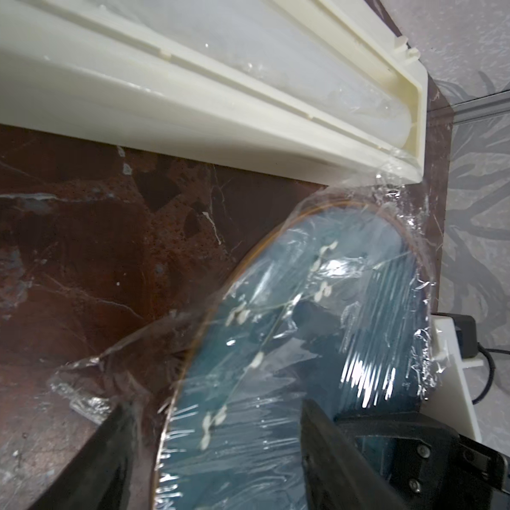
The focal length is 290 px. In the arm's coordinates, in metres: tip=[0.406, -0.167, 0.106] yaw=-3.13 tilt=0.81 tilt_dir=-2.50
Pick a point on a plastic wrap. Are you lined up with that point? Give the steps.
Plastic wrap: at (239, 32)
Where the gripper would land if it went straight down: (115, 343)
Error right in the image ≈ 0.025 m
Error up in the image ≈ 0.134 m
Image right, in the arm's axes = (cos(yaw), sin(yaw)) = (cos(-3.13), sin(-3.13)) = (-1.000, -0.012)
Image up, in the arm's axes = (-sin(yaw), cos(yaw)) = (0.012, -1.000)
Move = error right × image right + error up × image up = 0.025 × (-1.000, -0.012) + 0.134 × (0.012, -1.000) = (-0.023, -0.134) m
Target = tip + move = (0.406, -0.167) + (-0.023, -0.134) = (0.383, -0.301) m
Length of the move = √((-0.023)² + (-0.134)²) = 0.136 m
Lined up (within 0.02 m)? 0.136 ≥ 0.02, so no
